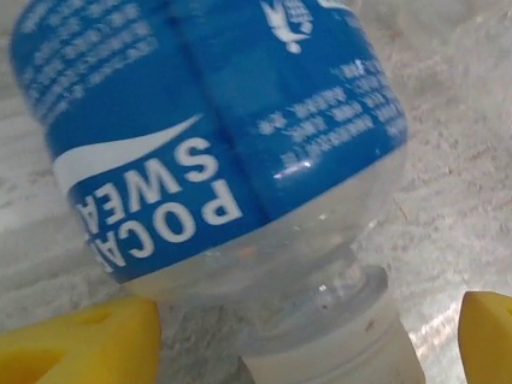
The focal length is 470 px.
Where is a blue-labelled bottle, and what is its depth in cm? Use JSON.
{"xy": [202, 82], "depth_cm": 6.5}
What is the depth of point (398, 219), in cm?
13.2
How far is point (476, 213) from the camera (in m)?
0.14
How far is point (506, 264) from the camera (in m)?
0.14
